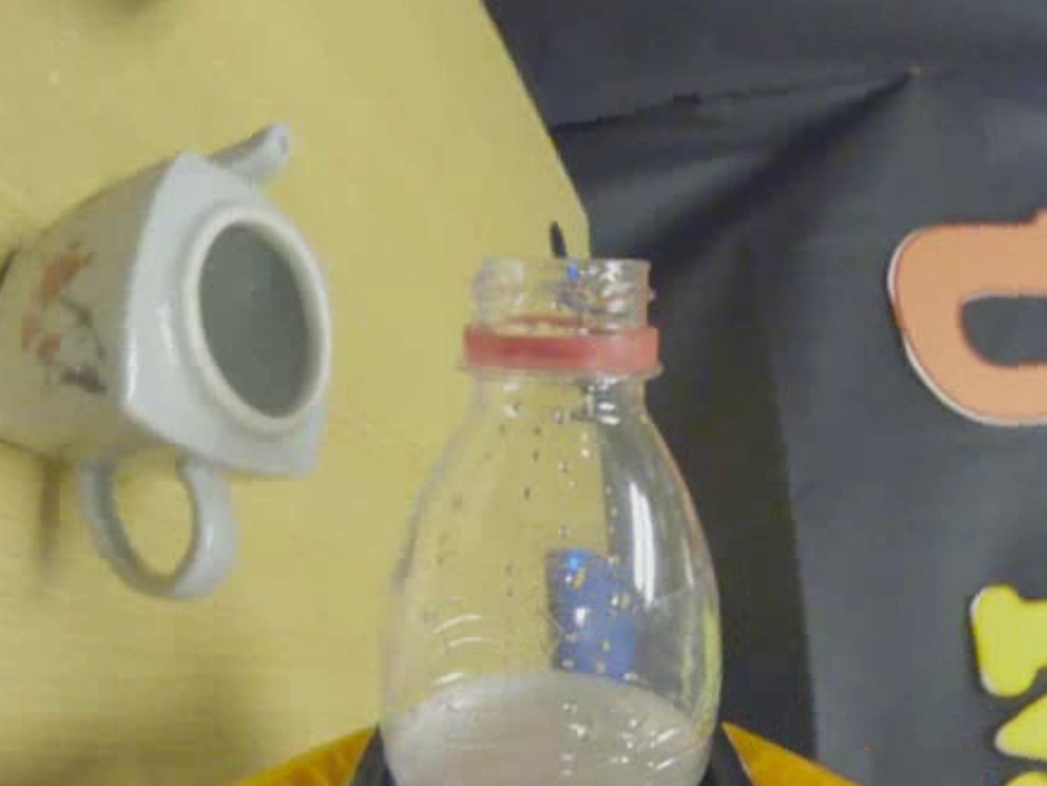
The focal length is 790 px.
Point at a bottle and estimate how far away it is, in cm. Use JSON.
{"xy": [552, 593], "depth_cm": 11.3}
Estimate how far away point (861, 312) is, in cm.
78.2
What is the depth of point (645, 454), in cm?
12.0
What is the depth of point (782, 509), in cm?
77.2
